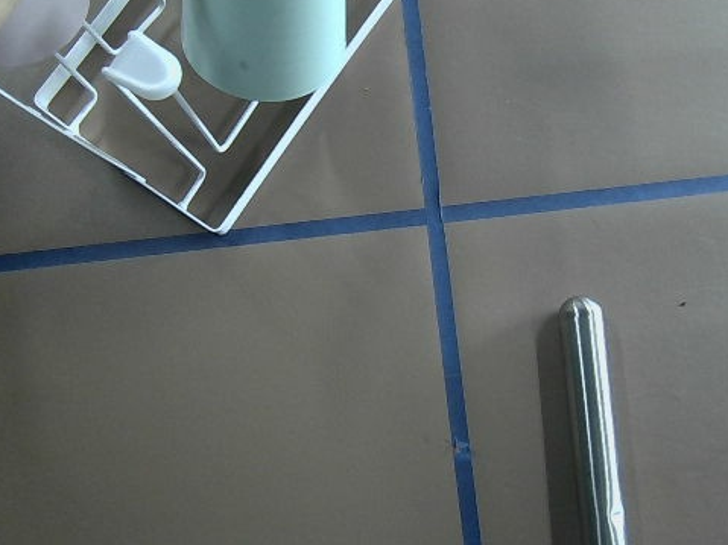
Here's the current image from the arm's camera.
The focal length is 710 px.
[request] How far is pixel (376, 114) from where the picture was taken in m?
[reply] 0.412
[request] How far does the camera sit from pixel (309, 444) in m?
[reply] 0.397
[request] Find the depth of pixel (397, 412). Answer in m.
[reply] 0.397
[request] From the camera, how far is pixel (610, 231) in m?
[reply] 0.401
